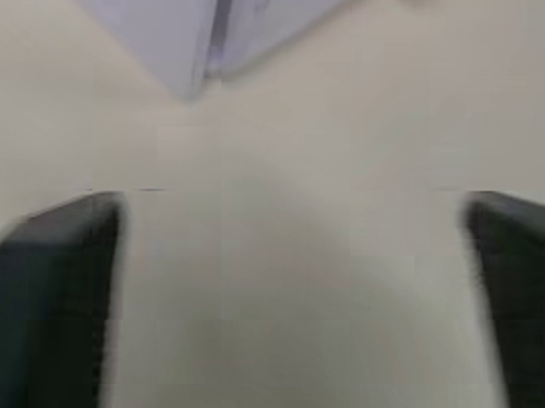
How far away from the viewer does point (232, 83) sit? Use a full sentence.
The range from the camera to point (232, 83) is 24.5 centimeters.

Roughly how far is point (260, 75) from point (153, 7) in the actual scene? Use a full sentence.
The distance of point (260, 75) from point (153, 7) is about 4.5 centimeters.

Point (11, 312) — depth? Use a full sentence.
Point (11, 312) sits 6.6 centimeters from the camera.

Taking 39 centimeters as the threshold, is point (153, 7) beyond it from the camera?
Nope

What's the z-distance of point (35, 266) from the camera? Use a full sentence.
The camera is separated from point (35, 266) by 7.1 centimeters.

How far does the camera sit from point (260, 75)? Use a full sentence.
Point (260, 75) sits 24.8 centimeters from the camera.

